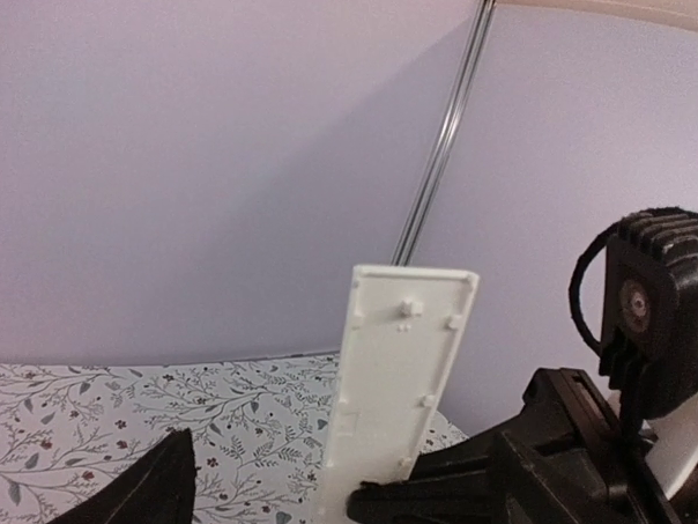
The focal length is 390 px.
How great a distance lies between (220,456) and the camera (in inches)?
19.13

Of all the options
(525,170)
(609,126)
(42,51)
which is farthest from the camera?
(525,170)

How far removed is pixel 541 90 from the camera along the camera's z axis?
0.717 meters

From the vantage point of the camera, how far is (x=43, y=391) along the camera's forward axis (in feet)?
1.433

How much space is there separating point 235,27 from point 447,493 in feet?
1.987

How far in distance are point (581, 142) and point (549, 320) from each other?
35.4 cm

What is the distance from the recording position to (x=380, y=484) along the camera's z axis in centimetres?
11.2

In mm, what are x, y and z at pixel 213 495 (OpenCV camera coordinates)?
(-169, 295, 418)

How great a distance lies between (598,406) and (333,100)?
0.648m

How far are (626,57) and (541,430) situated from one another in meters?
0.808

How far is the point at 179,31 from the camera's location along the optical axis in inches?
17.73

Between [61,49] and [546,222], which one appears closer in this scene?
[61,49]

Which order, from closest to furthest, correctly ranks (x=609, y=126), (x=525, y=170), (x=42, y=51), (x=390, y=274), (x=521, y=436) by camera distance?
1. (x=390, y=274)
2. (x=521, y=436)
3. (x=42, y=51)
4. (x=609, y=126)
5. (x=525, y=170)

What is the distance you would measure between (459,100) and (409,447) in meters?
0.893

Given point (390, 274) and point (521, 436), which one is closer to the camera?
point (390, 274)

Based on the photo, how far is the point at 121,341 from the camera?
0.576m

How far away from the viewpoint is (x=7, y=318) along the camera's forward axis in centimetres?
43.3

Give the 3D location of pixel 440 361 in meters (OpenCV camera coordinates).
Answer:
(0.023, 0.024, 0.093)

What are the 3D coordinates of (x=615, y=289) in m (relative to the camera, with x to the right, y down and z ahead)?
(0.080, 0.009, 0.100)

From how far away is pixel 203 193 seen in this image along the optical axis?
0.582m

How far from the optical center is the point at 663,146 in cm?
53.6

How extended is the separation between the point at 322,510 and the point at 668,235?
132 millimetres

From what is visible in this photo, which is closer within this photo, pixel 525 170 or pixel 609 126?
pixel 609 126
